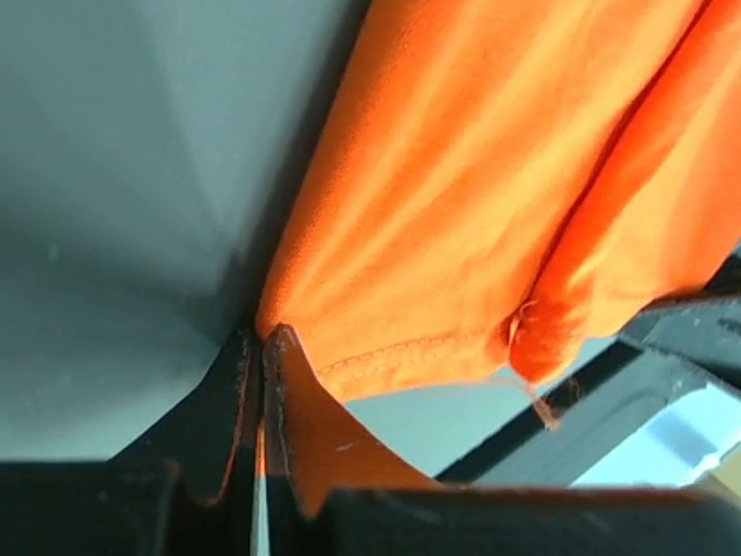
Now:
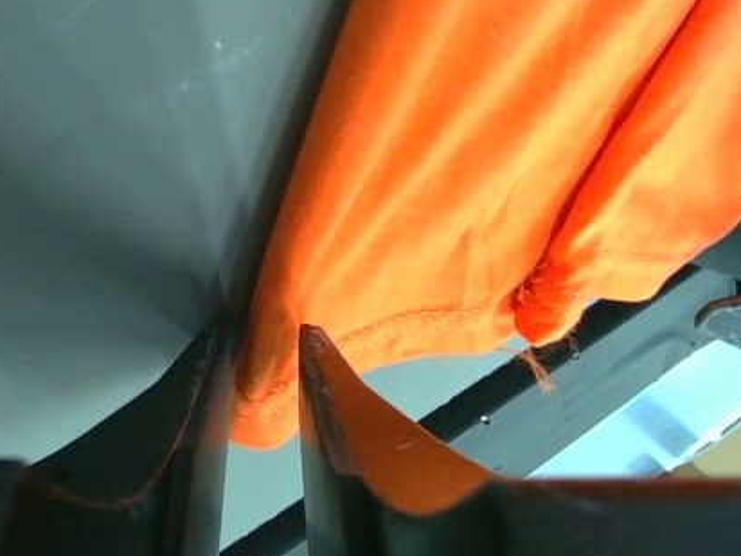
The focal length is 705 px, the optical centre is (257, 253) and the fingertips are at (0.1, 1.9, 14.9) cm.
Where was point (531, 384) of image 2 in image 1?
[541, 426]
